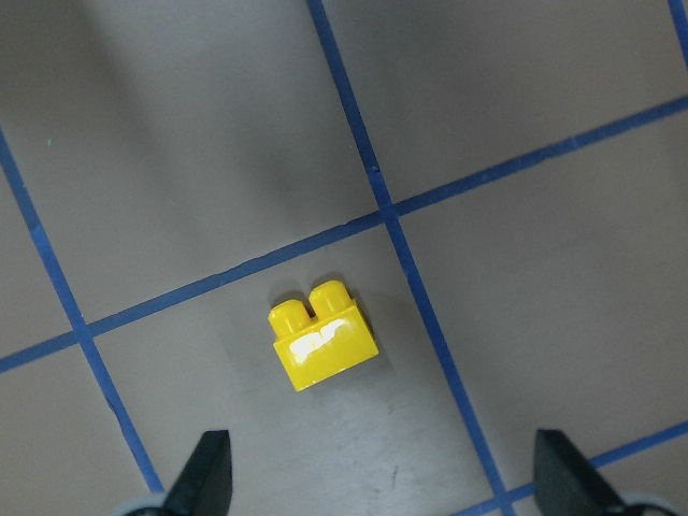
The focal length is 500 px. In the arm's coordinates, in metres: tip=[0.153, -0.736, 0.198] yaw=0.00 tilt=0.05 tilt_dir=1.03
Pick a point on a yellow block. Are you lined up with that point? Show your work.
Yellow block: at (318, 346)
Spot straight below the gripper: (360, 327)
Offset right in the picture ~ -0.028 m
Offset up in the picture ~ -0.012 m
Picture right, in the arm's axes = (cos(yaw), sin(yaw)) = (cos(0.00), sin(0.00)) = (1.000, 0.000)
Picture up, in the arm's axes = (-sin(yaw), cos(yaw)) = (0.000, 1.000)
Move = offset right * picture right + offset up * picture up = -0.028 * (1.000, 0.000) + (-0.012) * (0.000, 1.000) = (-0.028, -0.012) m
New position = tip + move = (0.153, -0.736) + (-0.028, -0.012) = (0.125, -0.748) m
Length of the move = sqrt((-0.028)**2 + (-0.012)**2) = 0.030 m
Lined up (within 0.02 m)? 0.030 >= 0.02, so no
